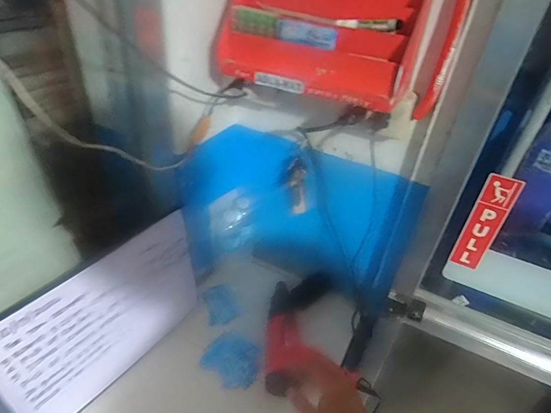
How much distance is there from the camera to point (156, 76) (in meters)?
0.63

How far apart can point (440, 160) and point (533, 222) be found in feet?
3.65

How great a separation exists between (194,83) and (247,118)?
19.4cm

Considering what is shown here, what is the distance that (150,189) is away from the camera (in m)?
0.72

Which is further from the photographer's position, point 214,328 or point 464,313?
point 214,328

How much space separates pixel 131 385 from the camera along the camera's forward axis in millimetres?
750

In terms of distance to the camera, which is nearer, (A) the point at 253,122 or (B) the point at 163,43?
(B) the point at 163,43

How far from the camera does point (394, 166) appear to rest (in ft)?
2.33

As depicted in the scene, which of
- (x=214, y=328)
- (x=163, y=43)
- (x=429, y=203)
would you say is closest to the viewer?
(x=163, y=43)

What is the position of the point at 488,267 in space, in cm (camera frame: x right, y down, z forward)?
(39.4, 11.3, 67.8)

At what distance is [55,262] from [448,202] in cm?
66.3

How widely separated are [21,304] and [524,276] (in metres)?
0.83

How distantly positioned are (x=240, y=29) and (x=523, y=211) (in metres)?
1.36

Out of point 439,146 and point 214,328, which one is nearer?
point 439,146

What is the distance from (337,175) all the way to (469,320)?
0.38 m

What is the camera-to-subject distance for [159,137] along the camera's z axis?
0.69 m

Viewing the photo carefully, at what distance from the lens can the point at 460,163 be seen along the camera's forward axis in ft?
2.02

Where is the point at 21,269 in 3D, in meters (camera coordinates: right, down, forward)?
(-0.368, 0.092, 0.531)

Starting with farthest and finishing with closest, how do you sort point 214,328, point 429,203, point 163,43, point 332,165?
point 214,328, point 332,165, point 429,203, point 163,43

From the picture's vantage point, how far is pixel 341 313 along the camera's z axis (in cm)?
89.3

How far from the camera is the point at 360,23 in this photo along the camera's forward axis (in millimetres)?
537

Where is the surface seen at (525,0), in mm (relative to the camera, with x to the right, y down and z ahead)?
(435, -358, 638)

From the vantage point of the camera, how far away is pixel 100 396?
712mm
